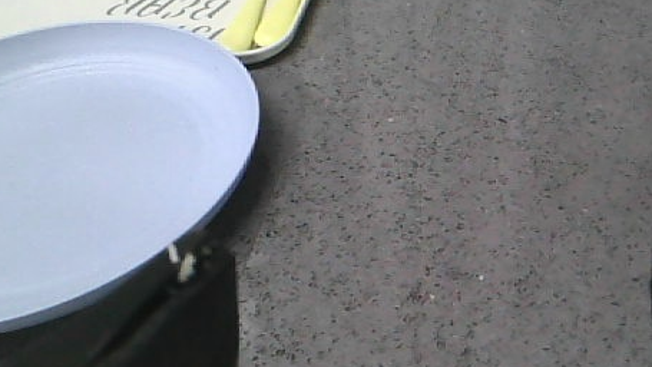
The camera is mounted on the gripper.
1. How big is the sideways gap from the hand to the plate at pixel (x=116, y=128), and which way?
From here, 19 cm to the left.
2. Would the plate at pixel (x=116, y=128) remain out ahead of the end effector after it moves 14 cm forward? Yes or no?
Yes.
